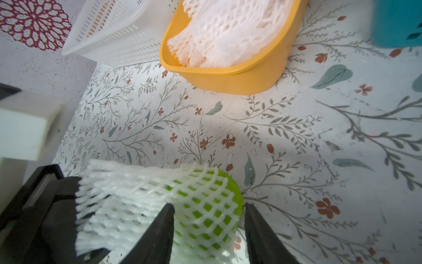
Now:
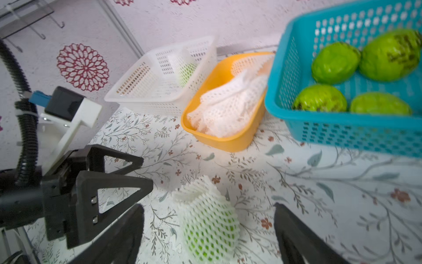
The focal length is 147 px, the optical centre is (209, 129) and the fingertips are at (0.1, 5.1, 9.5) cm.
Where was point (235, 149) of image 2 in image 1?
[255, 89]
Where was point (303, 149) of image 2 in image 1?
[398, 61]
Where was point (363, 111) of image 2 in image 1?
out of view
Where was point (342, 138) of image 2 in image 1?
out of view
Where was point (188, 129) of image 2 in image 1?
[173, 68]
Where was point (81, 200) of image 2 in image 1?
out of view
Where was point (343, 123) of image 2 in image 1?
out of view
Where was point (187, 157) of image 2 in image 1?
[183, 114]
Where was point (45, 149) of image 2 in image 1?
out of view
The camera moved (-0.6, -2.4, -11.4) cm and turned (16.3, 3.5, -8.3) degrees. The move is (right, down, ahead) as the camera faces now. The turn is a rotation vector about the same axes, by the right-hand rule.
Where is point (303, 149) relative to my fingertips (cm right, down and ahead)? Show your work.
Same point in image 1: (398, 61)
Lens distortion: small
With the camera's turn undone = (398, 61) rotated by (-16.3, -3.5, 8.3) degrees = (370, 133)
Shift in x = 370 − 303 = 67 px
Pixels from centre = 370 − 209 = 161 px
Depth = (focal length × move right − pixels from centre × move ahead) ÷ shift = (147 × (-0.6) − 161 × (-11.4)) ÷ 67 = (-88.2 − (-1835.4)) ÷ 67 = 1747.2 ÷ 67 = 26.1 cm
Right of the camera ≈ 16.7 cm
Down from the camera ≈ 3.3 cm
From the fingertips = (right, down, depth) − fingertips = (16.7, 3.3, 26.1) − (0.1, 5.1, 9.5) = (16.6, -1.8, 16.6) cm
Is that point where the fingertips would close? no
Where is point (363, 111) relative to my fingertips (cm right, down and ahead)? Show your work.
Same point in image 1: out of view, so can't triangulate
Depth ≈ 19.8 cm
Right of the camera ≈ 20.8 cm
Down from the camera ≈ -2.2 cm
From the fingertips = (right, down, depth) − fingertips = (20.8, -2.2, 19.8) − (0.1, 5.1, 9.5) = (20.7, -7.3, 10.3) cm
Is that point where the fingertips would close? no
